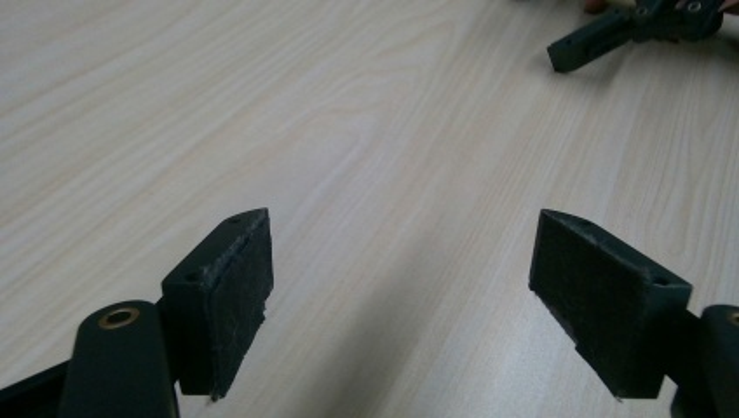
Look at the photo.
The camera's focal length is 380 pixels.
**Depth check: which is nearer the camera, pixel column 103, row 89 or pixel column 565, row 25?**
Pixel column 103, row 89

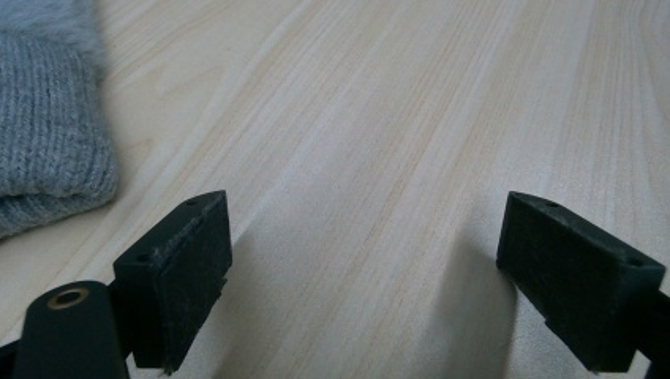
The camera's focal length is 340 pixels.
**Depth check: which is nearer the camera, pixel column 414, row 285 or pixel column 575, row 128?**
Pixel column 414, row 285

